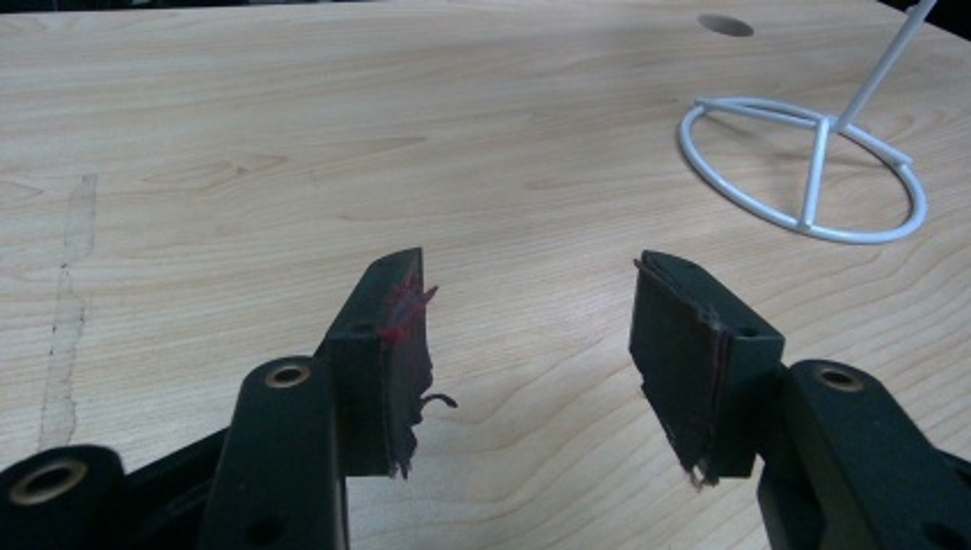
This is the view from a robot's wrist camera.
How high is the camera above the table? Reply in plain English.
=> The camera is at 15.0 cm.
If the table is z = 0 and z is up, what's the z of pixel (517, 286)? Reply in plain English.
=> It's 0.0 cm up.
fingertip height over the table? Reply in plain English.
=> The tips are 6.8 cm up.
